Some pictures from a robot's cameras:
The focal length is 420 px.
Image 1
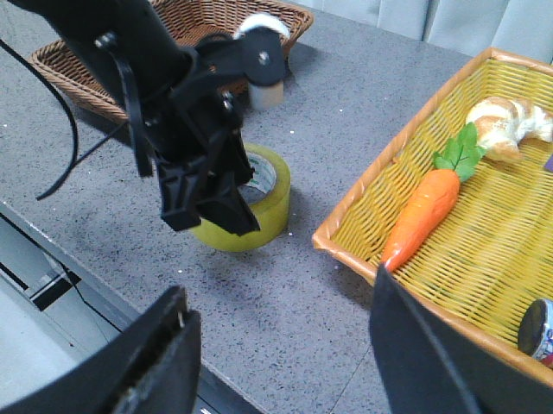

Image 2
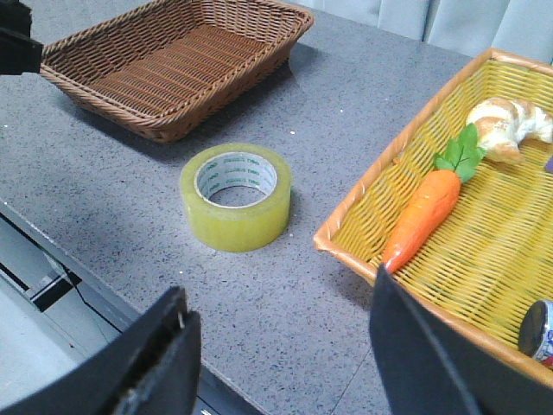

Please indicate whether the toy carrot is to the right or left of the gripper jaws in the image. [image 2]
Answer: right
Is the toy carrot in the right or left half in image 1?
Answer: right
